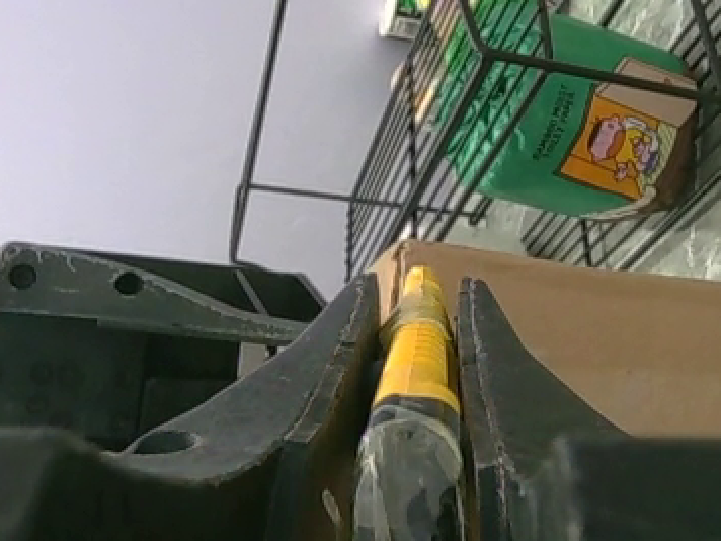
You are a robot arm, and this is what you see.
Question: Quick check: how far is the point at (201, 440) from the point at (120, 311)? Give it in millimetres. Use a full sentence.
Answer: The distance of the point at (201, 440) from the point at (120, 311) is about 186 millimetres.

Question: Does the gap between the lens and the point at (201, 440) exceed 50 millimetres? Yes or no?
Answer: Yes.

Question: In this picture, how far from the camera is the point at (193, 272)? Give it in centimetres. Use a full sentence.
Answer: From the lens, the point at (193, 272) is about 28.6 centimetres away.

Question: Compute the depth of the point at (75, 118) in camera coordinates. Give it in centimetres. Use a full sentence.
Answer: The point at (75, 118) has a depth from the camera of 89.7 centimetres.

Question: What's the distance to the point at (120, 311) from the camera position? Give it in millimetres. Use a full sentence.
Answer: From where the picture was taken, the point at (120, 311) is about 254 millimetres away.

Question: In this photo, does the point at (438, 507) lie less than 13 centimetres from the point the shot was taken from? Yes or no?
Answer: Yes.

